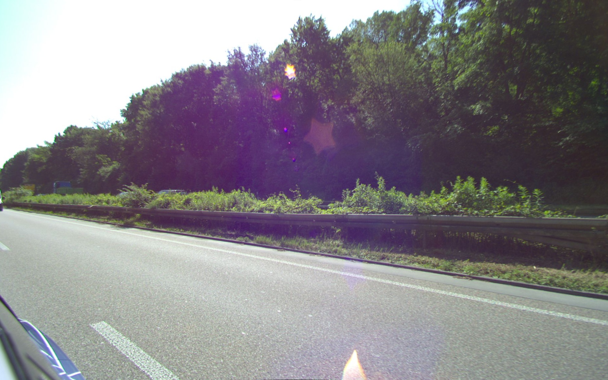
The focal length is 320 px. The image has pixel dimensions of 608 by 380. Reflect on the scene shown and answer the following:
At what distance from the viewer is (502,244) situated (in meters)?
6.07

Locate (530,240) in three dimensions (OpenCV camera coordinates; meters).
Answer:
(4.55, 0.99, 6.20)

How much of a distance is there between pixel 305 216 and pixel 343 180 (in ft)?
66.2

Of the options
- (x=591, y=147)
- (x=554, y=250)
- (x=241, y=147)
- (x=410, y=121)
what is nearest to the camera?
(x=554, y=250)

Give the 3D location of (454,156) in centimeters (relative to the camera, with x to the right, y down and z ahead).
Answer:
(1131, -232, 2303)

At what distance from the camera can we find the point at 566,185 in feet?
60.5

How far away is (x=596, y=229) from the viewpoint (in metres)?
5.01

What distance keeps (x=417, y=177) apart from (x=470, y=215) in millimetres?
20267

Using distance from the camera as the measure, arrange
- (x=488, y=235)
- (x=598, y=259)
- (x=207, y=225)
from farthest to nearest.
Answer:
(x=207, y=225) > (x=488, y=235) > (x=598, y=259)

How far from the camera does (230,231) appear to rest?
35.0 ft

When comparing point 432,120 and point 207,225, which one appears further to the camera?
point 432,120

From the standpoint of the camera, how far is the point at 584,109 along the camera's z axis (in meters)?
17.4

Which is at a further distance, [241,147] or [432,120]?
[241,147]

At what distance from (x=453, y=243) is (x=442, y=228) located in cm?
64

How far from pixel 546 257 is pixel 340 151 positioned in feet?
71.9

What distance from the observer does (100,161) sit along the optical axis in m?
72.0

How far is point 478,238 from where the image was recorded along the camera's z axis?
6410mm

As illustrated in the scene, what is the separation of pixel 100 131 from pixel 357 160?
76.5m

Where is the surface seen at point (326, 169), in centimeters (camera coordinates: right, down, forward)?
(244, -170, 2863)

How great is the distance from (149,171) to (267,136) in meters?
29.0

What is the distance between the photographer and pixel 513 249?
6011 millimetres

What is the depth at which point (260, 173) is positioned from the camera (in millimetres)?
35048
